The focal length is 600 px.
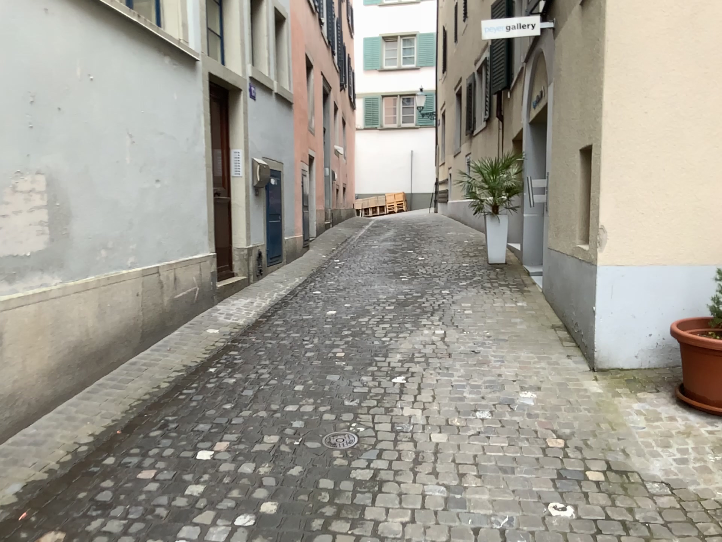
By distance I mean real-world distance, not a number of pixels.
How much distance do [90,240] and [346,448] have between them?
213 cm

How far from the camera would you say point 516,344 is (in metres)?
4.61

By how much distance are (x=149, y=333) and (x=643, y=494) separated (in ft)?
11.6

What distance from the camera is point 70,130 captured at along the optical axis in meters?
3.59

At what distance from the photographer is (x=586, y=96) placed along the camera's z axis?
4.15 metres

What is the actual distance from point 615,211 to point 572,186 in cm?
70

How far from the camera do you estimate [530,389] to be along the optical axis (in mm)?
3725

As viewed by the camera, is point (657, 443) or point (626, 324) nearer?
point (657, 443)

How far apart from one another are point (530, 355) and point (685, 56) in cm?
222

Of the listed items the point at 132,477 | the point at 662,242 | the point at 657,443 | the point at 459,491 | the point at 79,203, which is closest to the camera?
the point at 459,491

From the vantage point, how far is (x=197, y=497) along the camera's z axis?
2617 millimetres

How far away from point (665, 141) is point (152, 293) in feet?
12.5

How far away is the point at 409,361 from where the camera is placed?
14.1 feet

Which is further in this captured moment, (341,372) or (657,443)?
(341,372)

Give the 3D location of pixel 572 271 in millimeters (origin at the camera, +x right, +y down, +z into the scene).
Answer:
(1651, -2, 4535)

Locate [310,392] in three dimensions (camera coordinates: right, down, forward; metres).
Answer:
(-0.28, 0.77, 3.78)

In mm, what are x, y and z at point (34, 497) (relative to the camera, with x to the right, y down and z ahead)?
(-1397, 981, 2600)

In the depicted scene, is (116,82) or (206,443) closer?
(206,443)

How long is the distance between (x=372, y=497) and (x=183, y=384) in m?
1.85

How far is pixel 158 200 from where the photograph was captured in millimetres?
4664

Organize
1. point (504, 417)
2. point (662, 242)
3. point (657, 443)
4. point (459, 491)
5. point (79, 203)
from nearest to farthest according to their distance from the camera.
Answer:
point (459, 491), point (657, 443), point (504, 417), point (79, 203), point (662, 242)

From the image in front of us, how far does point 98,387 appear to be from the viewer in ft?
12.6

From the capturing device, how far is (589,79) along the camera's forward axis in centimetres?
407
